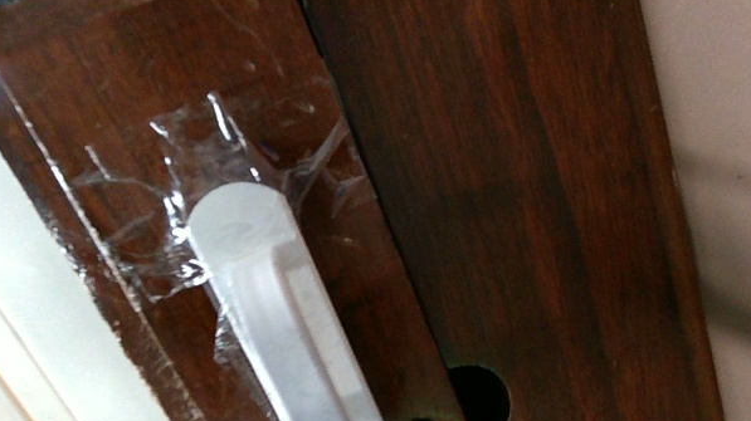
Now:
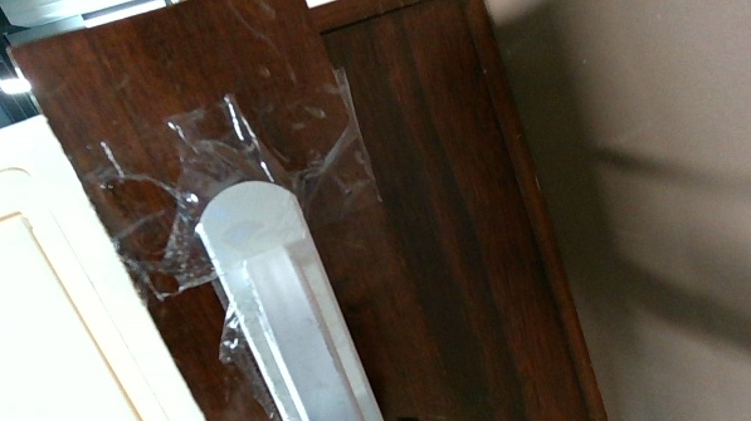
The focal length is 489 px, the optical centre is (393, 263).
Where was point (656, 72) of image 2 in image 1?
out of view
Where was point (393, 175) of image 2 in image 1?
[467, 171]
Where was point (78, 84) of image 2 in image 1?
moved
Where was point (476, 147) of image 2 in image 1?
[592, 126]
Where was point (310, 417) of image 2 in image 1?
moved
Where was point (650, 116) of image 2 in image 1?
out of view
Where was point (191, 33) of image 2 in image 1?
moved
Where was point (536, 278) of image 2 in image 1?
[664, 316]
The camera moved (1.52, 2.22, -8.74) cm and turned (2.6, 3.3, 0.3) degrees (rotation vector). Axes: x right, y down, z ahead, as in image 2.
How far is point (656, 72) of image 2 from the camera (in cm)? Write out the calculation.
Same point in image 1: out of view, so can't triangulate
Depth ≈ 17.9 cm
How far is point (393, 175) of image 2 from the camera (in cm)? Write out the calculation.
Same point in image 1: (467, 171)
Lens distortion: small
Corrected for the turn = (467, 171) rotated by (-2.6, -3.3, -0.3) degrees = (438, 194)
Shift in x = 438 − 393 = 45 px
Pixels from centre = 438 − 393 = 45 px
Depth = (focal length × move right − pixels from centre × move ahead) ÷ shift = (489 × 1.52 − 45 × (-8.74)) ÷ 45 = (743.28 − (-393.3)) ÷ 45 = 1136.58 ÷ 45 = 25.3 cm
